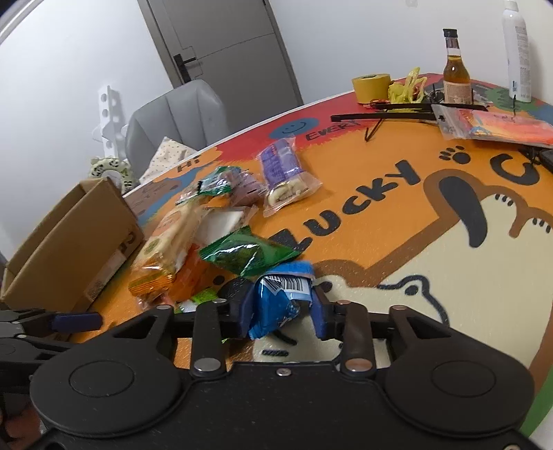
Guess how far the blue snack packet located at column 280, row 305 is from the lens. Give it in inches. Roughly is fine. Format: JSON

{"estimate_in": 5}

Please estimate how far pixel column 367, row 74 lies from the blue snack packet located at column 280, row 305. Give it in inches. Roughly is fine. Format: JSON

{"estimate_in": 47}

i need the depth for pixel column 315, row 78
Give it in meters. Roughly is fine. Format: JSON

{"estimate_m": 1.49}

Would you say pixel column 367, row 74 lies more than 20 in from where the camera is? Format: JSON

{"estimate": true}

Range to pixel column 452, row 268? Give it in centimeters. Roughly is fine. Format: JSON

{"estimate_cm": 15}

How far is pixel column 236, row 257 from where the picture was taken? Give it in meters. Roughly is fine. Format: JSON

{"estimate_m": 0.18}

